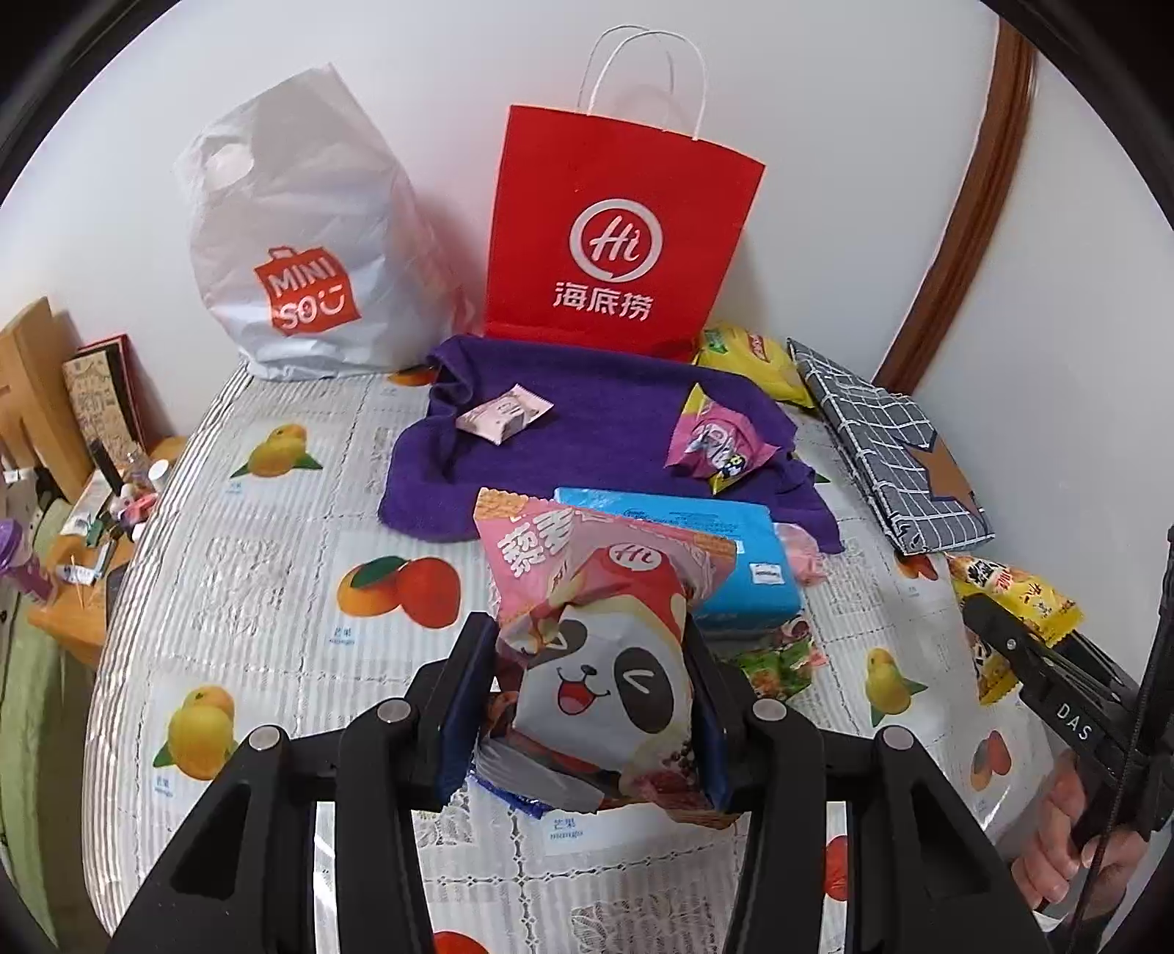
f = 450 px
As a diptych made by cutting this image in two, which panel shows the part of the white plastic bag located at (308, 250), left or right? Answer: left
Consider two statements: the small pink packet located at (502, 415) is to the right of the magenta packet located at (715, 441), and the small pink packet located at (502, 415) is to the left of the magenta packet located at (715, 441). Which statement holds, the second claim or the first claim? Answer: the second claim
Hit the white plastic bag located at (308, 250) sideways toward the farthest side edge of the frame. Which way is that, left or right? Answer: right
